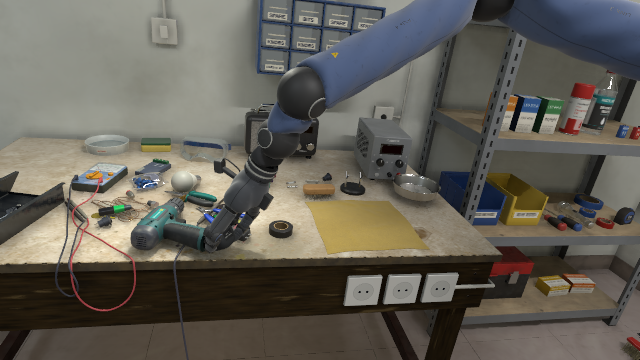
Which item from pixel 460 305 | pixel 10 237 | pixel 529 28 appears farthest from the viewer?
pixel 460 305

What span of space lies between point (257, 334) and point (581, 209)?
143.8cm

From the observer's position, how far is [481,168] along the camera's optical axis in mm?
1294

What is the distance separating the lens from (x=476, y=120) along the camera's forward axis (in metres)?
1.465

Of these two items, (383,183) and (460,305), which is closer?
(460,305)

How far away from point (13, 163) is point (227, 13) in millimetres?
797

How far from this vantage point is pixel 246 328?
4.971 feet

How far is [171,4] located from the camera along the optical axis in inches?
51.19

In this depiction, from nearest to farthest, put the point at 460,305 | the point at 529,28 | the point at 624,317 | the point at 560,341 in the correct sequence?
the point at 529,28 < the point at 460,305 < the point at 560,341 < the point at 624,317

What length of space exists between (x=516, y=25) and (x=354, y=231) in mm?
571

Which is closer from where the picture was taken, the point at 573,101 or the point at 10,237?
the point at 10,237

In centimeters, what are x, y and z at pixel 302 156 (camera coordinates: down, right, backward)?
(-8.8, -6.5, -148.5)

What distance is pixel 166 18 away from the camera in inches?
51.35

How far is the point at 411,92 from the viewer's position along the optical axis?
158.0 cm

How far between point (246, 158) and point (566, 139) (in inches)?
43.07

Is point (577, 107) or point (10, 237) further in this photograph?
point (577, 107)

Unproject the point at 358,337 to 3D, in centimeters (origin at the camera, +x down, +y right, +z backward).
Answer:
(60.8, 14.9, -153.5)

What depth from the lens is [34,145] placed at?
1301mm

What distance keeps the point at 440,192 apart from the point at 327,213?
727mm

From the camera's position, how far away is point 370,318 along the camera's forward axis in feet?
5.379

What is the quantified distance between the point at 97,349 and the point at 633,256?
8.241 feet

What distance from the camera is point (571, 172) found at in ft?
6.220

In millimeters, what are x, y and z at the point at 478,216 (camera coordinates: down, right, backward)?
(135, 584, -1466)
